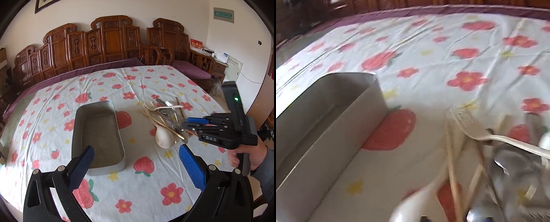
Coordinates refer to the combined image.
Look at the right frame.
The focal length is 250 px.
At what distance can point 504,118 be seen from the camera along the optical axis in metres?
0.27

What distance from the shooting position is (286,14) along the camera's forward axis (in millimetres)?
1698

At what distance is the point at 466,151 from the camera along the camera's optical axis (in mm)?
242

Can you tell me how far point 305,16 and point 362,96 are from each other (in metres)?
1.94

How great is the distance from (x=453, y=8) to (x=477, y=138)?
1081 millimetres

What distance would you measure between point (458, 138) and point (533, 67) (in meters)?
0.19

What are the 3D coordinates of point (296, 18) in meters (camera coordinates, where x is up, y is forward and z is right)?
(0.778, 1.723, -0.946)

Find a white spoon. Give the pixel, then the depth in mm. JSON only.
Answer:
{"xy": [410, 211], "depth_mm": 170}

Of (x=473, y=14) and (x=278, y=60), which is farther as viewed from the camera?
(x=278, y=60)

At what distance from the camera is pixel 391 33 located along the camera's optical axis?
62.6cm

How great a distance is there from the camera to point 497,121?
26.7 cm

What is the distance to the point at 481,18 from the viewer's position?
1.938 ft

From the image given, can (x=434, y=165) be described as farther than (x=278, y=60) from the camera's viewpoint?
No

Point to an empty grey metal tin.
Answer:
[310,143]

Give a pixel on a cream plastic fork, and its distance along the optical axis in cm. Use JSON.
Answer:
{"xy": [498, 137], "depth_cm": 23.7}

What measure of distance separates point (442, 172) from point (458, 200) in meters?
0.04

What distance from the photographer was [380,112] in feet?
1.03

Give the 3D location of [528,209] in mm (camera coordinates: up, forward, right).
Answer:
(-75, 163, 89)

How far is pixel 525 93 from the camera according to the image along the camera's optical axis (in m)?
0.30

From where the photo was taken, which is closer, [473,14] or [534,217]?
[534,217]
